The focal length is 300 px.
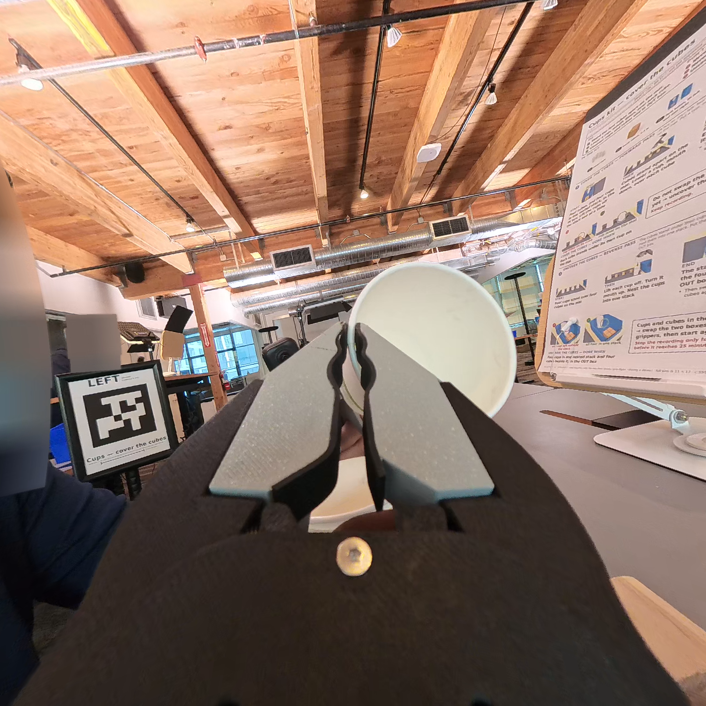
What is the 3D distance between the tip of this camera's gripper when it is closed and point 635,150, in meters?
0.52

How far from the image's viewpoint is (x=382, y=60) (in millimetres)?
2595

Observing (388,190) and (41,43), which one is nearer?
(41,43)

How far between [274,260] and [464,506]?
5.03 m

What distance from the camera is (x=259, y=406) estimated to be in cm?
8.5

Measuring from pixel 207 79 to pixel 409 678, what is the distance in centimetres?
349.8

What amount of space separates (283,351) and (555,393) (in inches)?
29.40

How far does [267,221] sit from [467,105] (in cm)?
308.4

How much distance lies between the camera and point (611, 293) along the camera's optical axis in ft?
1.28

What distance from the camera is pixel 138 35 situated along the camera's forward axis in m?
2.01

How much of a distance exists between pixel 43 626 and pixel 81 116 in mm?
3558

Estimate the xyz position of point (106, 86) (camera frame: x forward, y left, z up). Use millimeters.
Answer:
(2279, 1900, 2047)

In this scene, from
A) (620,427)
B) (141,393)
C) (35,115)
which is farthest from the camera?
(35,115)

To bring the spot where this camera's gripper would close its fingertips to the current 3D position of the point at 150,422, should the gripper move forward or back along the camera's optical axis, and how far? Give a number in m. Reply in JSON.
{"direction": "forward", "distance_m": 0.762}

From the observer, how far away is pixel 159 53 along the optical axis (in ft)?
5.59

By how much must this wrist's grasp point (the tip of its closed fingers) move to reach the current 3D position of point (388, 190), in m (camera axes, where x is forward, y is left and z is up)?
(4.521, -0.561, 2.553)

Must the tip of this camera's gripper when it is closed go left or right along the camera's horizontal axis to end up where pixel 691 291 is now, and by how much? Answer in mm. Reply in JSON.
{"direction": "right", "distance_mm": 346}

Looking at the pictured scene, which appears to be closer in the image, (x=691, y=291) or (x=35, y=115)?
(x=691, y=291)

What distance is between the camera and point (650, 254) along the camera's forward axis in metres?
0.35

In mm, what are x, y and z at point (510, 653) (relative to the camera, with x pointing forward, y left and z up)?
(40, -21, -41)

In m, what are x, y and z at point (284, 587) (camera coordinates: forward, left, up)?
(0.046, 0.011, -0.036)

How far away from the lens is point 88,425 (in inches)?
32.62

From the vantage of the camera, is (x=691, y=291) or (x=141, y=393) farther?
(x=141, y=393)

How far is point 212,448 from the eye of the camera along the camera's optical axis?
0.07 meters

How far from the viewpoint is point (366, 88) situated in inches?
111.26

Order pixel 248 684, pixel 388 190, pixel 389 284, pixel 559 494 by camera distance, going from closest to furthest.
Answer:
pixel 248 684 < pixel 559 494 < pixel 389 284 < pixel 388 190

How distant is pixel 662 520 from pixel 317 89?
3063 millimetres
